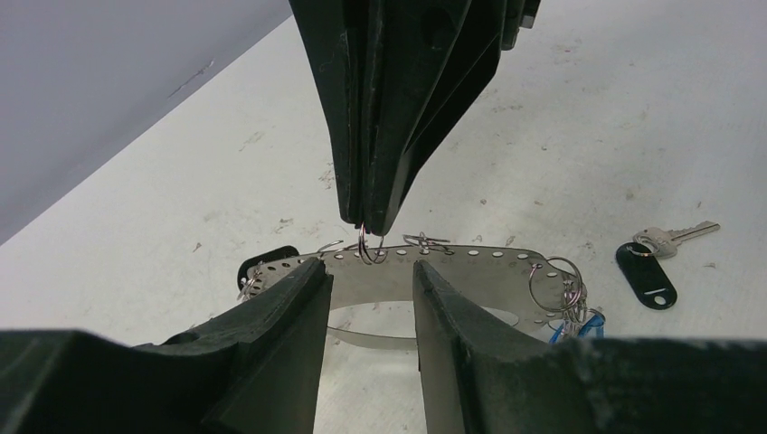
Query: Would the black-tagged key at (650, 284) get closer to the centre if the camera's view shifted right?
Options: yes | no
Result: yes
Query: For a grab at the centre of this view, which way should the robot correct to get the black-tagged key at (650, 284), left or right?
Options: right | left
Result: right
